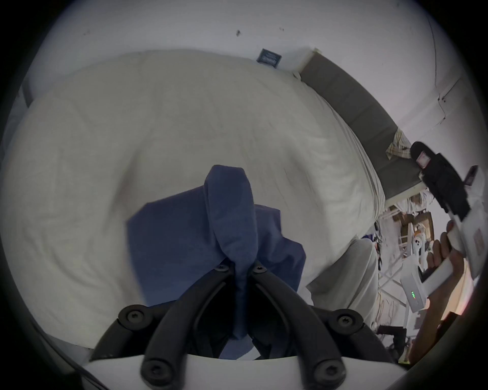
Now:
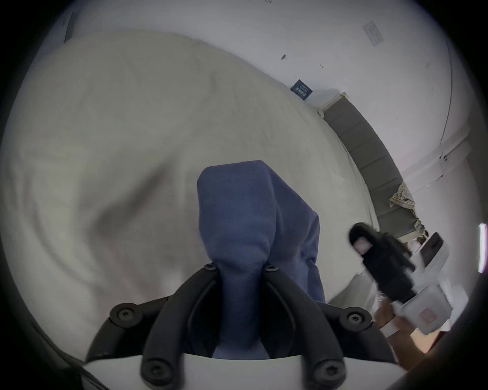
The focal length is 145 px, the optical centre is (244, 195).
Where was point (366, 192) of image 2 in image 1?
[360, 147]
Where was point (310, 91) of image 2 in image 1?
[279, 57]
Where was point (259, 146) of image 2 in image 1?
[202, 142]
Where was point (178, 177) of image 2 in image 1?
[132, 198]
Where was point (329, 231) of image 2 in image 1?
[303, 203]
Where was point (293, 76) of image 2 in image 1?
[255, 47]
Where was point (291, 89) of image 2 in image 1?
[258, 60]
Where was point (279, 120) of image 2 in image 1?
[231, 103]
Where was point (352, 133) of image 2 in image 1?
[334, 87]
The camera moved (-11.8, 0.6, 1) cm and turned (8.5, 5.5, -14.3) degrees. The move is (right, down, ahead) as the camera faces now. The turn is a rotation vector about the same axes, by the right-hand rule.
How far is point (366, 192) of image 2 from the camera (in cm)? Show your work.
Match in image 1: (360, 147)
Lens distortion: too large to triangulate
Estimated depth ≈ 65.9 cm
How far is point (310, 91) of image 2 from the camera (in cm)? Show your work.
Match in image 1: (279, 57)
Lens distortion: too large to triangulate
Estimated depth ≈ 91.0 cm
